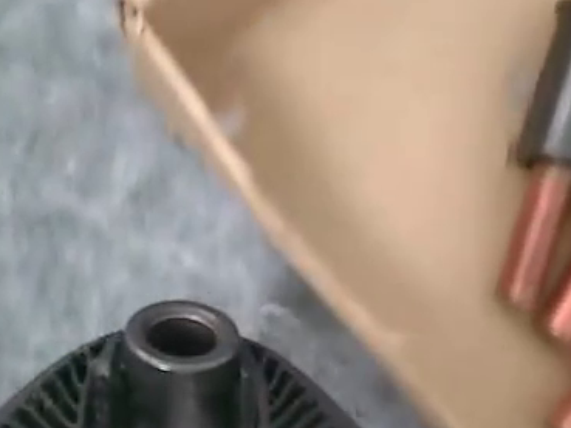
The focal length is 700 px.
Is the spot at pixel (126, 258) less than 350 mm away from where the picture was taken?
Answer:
Yes
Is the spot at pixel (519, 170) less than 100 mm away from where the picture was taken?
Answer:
No
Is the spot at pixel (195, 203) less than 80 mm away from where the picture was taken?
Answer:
No
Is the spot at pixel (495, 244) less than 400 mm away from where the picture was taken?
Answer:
Yes
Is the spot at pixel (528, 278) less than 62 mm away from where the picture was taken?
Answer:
No
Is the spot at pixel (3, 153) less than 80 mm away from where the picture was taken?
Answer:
No
